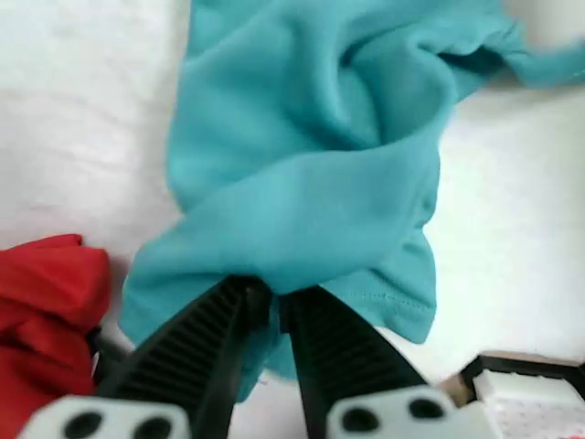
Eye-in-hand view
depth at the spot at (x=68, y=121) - 17.4 cm
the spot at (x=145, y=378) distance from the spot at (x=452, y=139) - 14.5 cm
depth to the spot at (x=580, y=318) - 20.7 cm
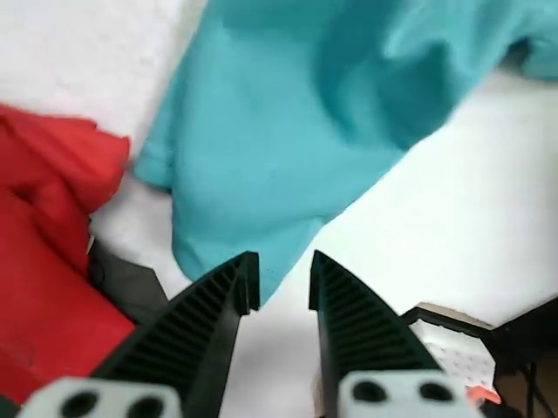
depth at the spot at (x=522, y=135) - 19.4 cm
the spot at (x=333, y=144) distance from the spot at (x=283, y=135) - 2.5 cm
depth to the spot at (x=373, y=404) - 7.2 cm
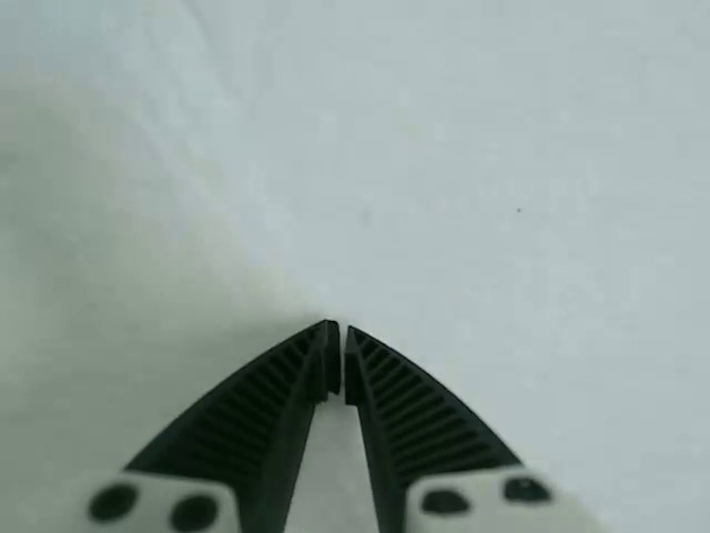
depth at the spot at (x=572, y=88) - 11.9 cm
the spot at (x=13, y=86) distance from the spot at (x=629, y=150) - 14.8 cm
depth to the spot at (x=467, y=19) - 11.7 cm
